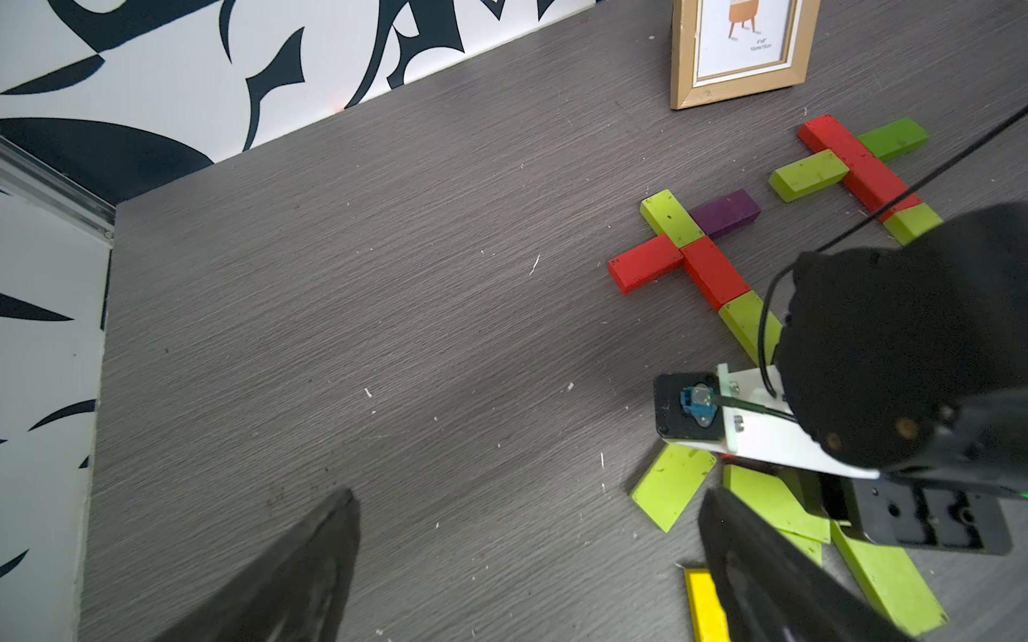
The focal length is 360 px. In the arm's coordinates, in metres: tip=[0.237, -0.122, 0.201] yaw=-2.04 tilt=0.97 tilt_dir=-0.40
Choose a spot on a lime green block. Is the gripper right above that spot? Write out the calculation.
Lime green block: at (894, 587)
Spot straight below the gripper: (553, 514)
Gap right in the image ≈ 0.201 m
Gap up in the image ≈ -0.038 m
Image right, in the arm's axes = (cos(yaw), sin(yaw)) = (cos(-2.04), sin(-2.04)) = (-0.452, -0.892)
Image up, in the arm's axes = (-sin(yaw), cos(yaw)) = (0.892, -0.452)
Move = gap right × image right + gap up × image up = 0.201 × (-0.452, -0.892) + (-0.038) × (0.892, -0.452) = (-0.125, -0.162) m
Goal = tip + move = (0.237, -0.122) + (-0.125, -0.162) = (0.112, -0.284) m
Distance to move = √((-0.125)² + (-0.162)²) = 0.205 m
Lined up (within 0.02 m)? 0.205 ≥ 0.02, so no
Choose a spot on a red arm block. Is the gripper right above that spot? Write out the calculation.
Red arm block: at (872, 181)
Spot straight below the gripper: (553, 514)
Gap right in the image ≈ 0.305 m
Gap up in the image ≈ 0.248 m
Image right, in the arm's axes = (cos(yaw), sin(yaw)) = (cos(-2.04), sin(-2.04)) = (-0.452, -0.892)
Image up, in the arm's axes = (-sin(yaw), cos(yaw)) = (0.892, -0.452)
Move = gap right × image right + gap up × image up = 0.305 × (-0.452, -0.892) + 0.248 × (0.892, -0.452) = (0.083, -0.384) m
Goal = tip + move = (0.237, -0.122) + (0.083, -0.384) = (0.320, -0.506) m
Distance to move = √(0.083² + (-0.384)²) = 0.393 m
Lined up (within 0.02 m)? 0.393 ≥ 0.02, so no
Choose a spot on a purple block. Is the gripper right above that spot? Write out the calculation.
Purple block: at (733, 210)
Spot straight below the gripper: (553, 514)
Gap right in the image ≈ 0.178 m
Gap up in the image ≈ 0.230 m
Image right, in the arm's axes = (cos(yaw), sin(yaw)) = (cos(-2.04), sin(-2.04)) = (-0.452, -0.892)
Image up, in the arm's axes = (-sin(yaw), cos(yaw)) = (0.892, -0.452)
Move = gap right × image right + gap up × image up = 0.178 × (-0.452, -0.892) + 0.230 × (0.892, -0.452) = (0.125, -0.263) m
Goal = tip + move = (0.237, -0.122) + (0.125, -0.263) = (0.362, -0.385) m
Distance to move = √(0.125² + (-0.263)²) = 0.291 m
Lined up (within 0.02 m)? 0.291 ≥ 0.02, so no
